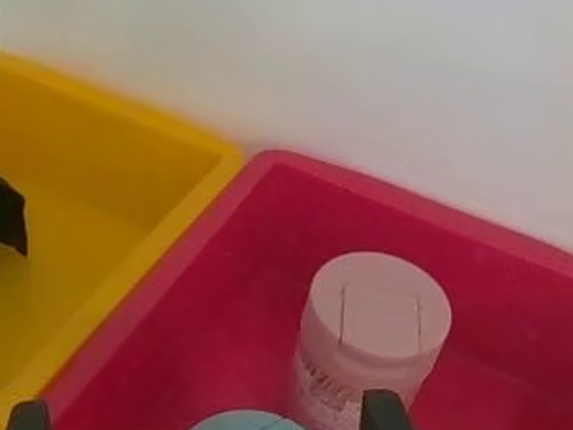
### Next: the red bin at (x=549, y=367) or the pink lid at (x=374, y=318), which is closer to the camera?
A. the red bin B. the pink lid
B. the pink lid

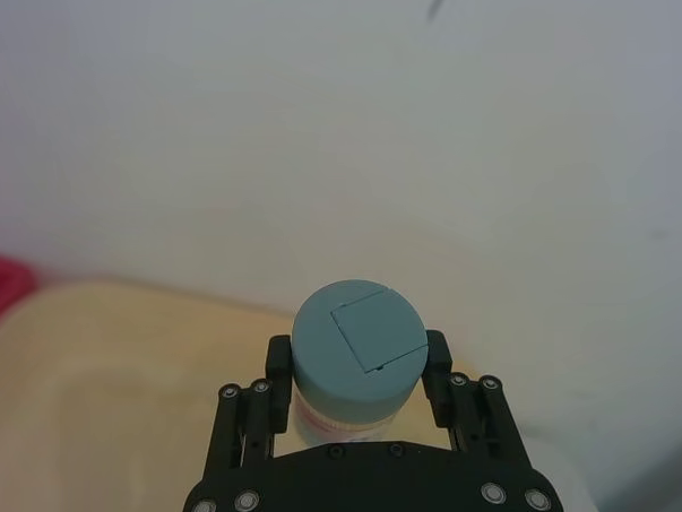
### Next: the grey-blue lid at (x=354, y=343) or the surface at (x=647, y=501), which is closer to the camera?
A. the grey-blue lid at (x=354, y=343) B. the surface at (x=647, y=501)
A. the grey-blue lid at (x=354, y=343)

